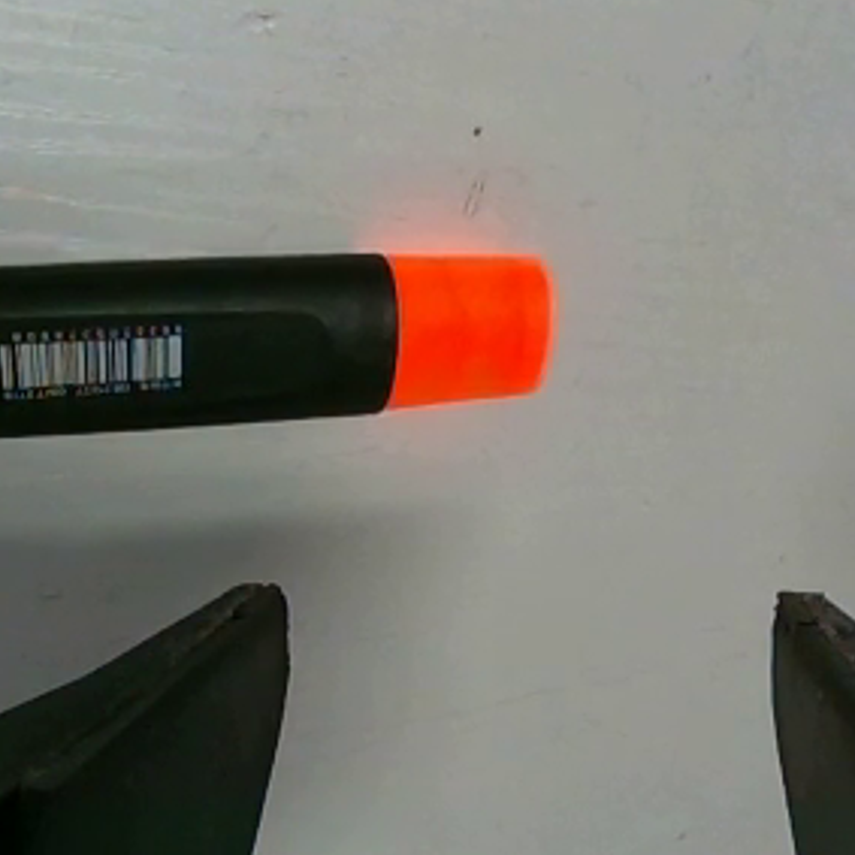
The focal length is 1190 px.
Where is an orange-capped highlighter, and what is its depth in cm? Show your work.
Pixel: (143, 342)
Opposite edges: (217, 260), (224, 420)
Size in pixels = √((224 - 217)² + (420 - 260)²) = 160 px
Physical size ≈ 2.5 cm
Distance from the camera = focal length · physical size / size in pixels = 1190 · 2.5 / 160 = 18.6 cm
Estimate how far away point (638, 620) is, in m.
0.283
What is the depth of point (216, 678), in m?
0.120
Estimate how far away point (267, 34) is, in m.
0.182
